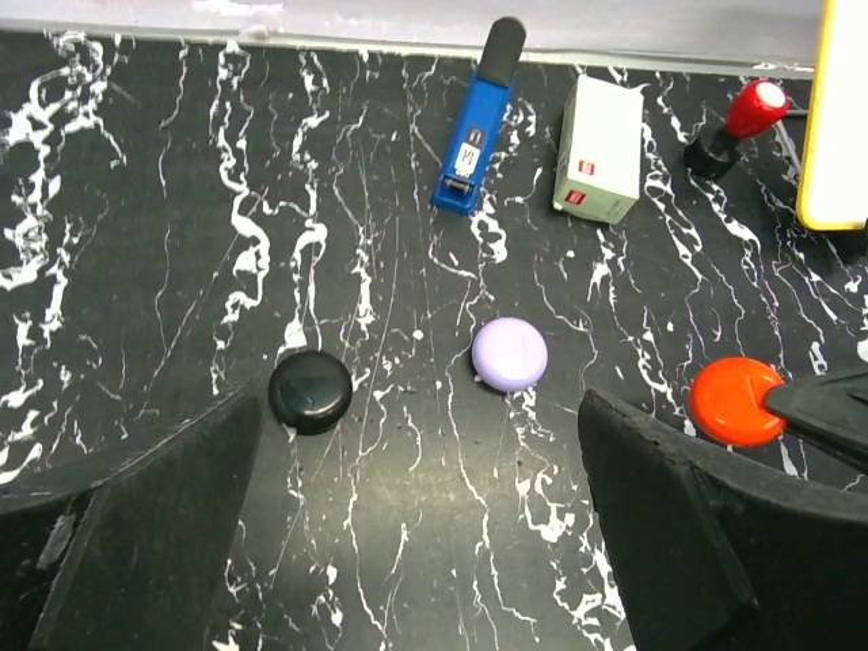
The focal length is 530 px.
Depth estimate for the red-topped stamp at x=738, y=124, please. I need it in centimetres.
40.8 cm.
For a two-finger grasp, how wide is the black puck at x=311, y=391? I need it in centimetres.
4.9 cm.
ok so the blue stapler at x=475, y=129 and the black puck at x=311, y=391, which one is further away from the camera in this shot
The blue stapler.
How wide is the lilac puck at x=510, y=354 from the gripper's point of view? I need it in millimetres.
50 mm.
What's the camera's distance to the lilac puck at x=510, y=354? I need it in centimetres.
33.8 cm.
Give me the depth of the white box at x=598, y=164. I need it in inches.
15.2 in.
